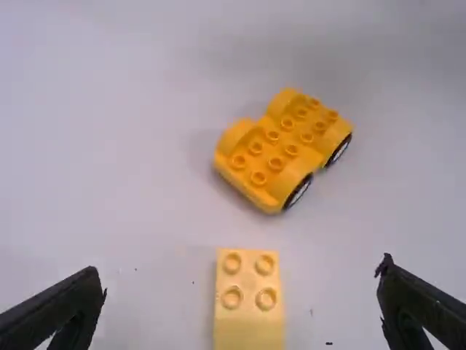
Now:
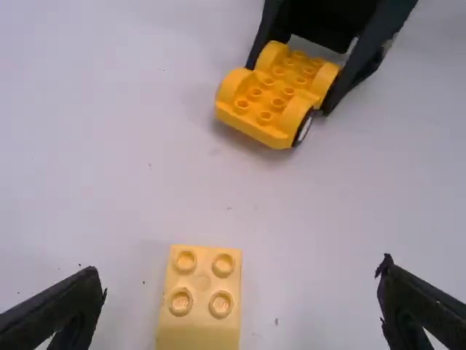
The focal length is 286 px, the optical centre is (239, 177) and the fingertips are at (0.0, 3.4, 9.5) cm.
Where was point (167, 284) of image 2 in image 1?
[219, 283]
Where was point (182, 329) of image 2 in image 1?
[235, 321]
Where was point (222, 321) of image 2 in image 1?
[269, 313]
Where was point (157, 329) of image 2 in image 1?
[214, 321]
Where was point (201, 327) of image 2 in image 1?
[251, 318]
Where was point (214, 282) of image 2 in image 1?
[259, 280]
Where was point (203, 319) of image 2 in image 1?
[252, 312]
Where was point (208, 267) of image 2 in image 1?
[252, 267]
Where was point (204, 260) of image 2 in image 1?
[248, 261]
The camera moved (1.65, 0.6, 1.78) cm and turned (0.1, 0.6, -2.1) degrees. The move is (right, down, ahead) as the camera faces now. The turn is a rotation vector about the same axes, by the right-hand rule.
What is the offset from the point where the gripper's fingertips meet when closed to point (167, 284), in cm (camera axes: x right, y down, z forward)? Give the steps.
Same point in image 1: (219, 283)
Lens distortion: small
Without the rotation = (219, 283) rotated by (-0.1, -0.6, 2.1) degrees = (212, 283)
Disparity in x = 212 - 167 = 45 px
Pixels from centre = 212 - 239 = -27 px
Depth = (focal length * move right - pixels from centre * move ahead) / disparity = (286 * 1.65 - (-27) * 1.78) / 45 = (471.9 - (-48.06)) / 45 = 519.96 / 45 = 11.6 cm
Right of the camera = (x - centre x) * depth / focal length = (167 - 239) * 11.6 / 286 = -2.9 cm
Down from the camera = (y - centre y) * depth / focal length = (284 - 177) * 11.6 / 286 = 4.3 cm
From the fingertips = (right, down, depth) - fingertips = (-2.9, 4.3, 11.6) - (0.0, 3.4, 9.5) = (-2.9, 0.9, 2.1) cm
Would closing now pinch that exact spot? maybe
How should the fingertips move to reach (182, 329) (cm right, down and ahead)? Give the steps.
Same point in image 1: (235, 321)
Lens distortion: small
Without the rotation = (235, 321) rotated by (-0.1, -0.6, 2.1) degrees = (227, 321)
Disparity in x = 227 - 182 = 45 px
Pixels from centre = 227 - 239 = -12 px
Depth = (focal length * move right - pixels from centre * move ahead) / disparity = (286 * 1.65 - (-12) * 1.78) / 45 = (471.9 - (-21.36)) / 45 = 493.26 / 45 = 11.0 cm
Right of the camera = (x - centre x) * depth / focal length = (182 - 239) * 11.0 / 286 = -2.2 cm
Down from the camera = (y - centre y) * depth / focal length = (329 - 177) * 11.0 / 286 = 5.8 cm
From the fingertips = (right, down, depth) - fingertips = (-2.2, 5.8, 11.0) - (0.0, 3.4, 9.5) = (-2.2, 2.4, 1.5) cm
Would closing now pinch that exact spot? no
